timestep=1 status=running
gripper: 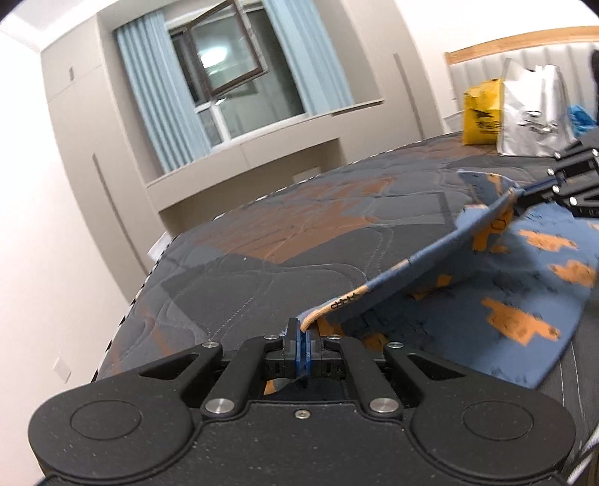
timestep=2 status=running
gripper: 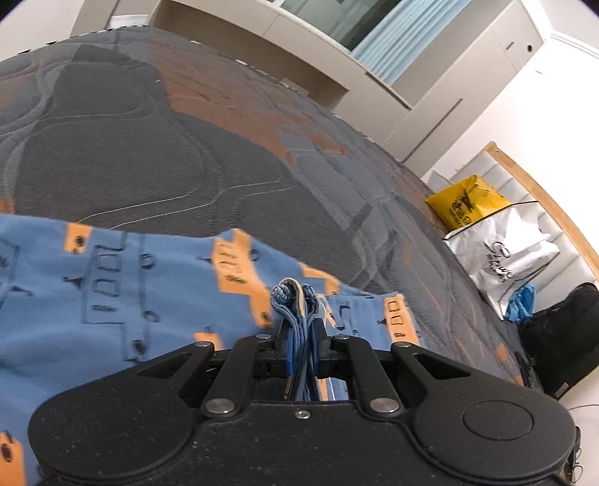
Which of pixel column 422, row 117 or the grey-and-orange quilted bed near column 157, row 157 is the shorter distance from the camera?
The grey-and-orange quilted bed near column 157, row 157 is closer.
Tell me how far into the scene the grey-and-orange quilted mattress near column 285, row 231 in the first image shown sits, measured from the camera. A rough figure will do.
Close to 29 in.
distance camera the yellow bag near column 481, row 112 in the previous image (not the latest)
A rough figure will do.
The depth is 32 in.
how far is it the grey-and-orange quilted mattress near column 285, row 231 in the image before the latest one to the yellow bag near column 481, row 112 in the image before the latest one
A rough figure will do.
Somewhere around 35 in.
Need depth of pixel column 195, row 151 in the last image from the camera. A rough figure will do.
The camera is 12 in from pixel column 195, row 151 in the last image.
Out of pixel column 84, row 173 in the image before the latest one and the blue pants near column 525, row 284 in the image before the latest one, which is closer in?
Looks like the blue pants near column 525, row 284 in the image before the latest one.
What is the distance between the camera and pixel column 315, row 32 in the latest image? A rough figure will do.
49 in from the camera.
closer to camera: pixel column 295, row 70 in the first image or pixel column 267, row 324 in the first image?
Pixel column 267, row 324 in the first image is in front.
